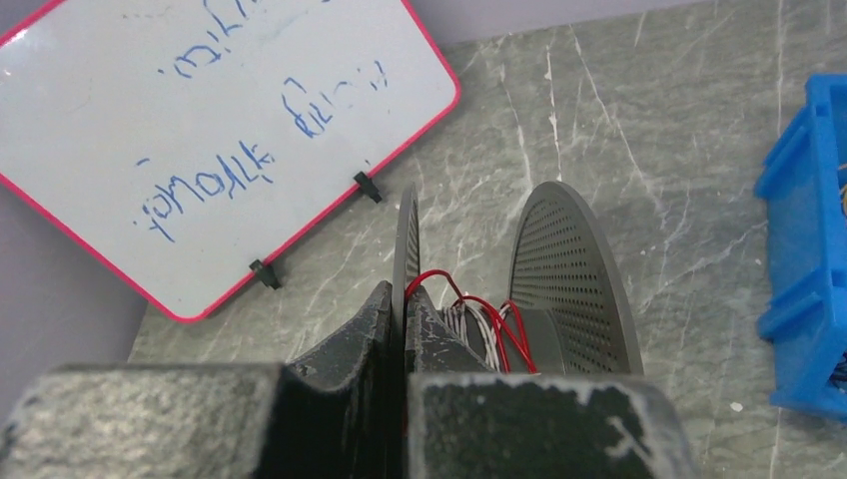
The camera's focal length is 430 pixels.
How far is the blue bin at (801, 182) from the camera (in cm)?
31.8
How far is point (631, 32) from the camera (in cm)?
53.9
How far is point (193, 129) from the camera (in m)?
0.431
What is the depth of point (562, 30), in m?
0.571
